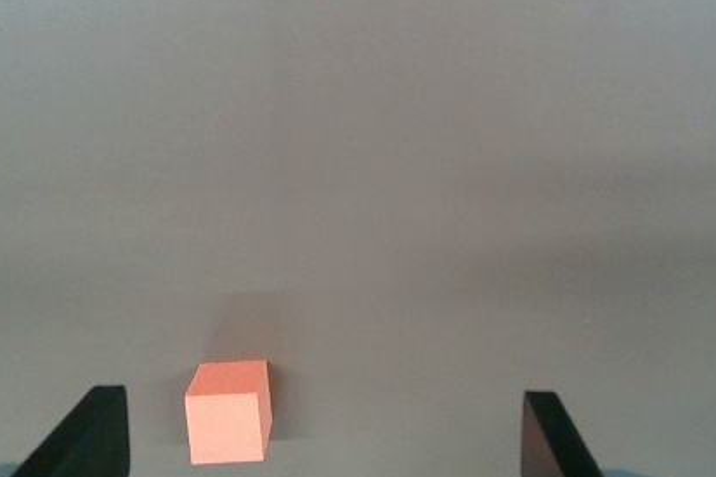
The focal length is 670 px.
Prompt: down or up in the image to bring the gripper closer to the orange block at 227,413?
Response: Down.

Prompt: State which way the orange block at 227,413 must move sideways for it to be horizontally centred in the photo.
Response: Right.

